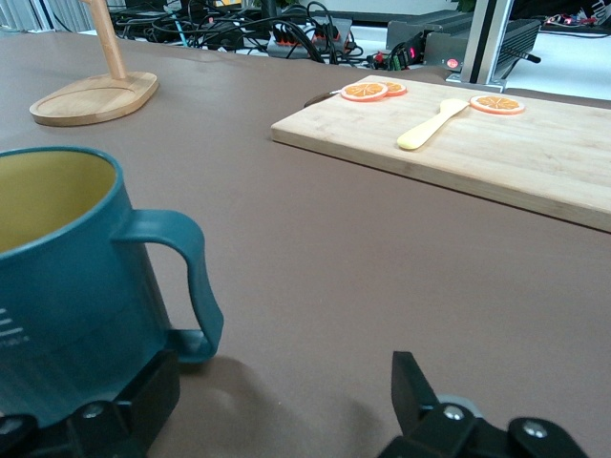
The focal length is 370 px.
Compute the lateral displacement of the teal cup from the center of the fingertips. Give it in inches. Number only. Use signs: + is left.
+2.6

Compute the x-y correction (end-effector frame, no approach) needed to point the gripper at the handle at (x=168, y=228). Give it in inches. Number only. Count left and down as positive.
(+1.6, -2.6)

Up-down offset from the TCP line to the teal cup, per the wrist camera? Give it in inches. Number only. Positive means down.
-1.5

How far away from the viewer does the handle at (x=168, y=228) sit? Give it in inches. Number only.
5.2

